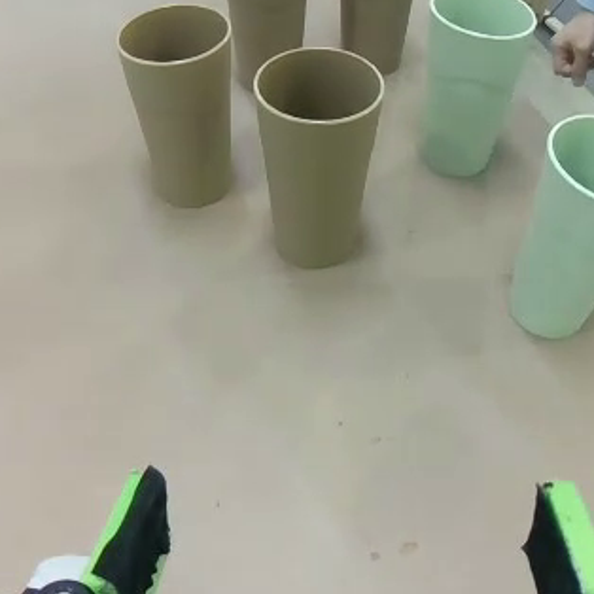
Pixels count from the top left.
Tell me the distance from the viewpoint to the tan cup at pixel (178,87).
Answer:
Approx. 47.2 centimeters.
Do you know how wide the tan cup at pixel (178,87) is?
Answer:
Approx. 7.3 centimeters.
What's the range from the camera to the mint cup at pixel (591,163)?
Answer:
Approx. 44.5 centimeters.
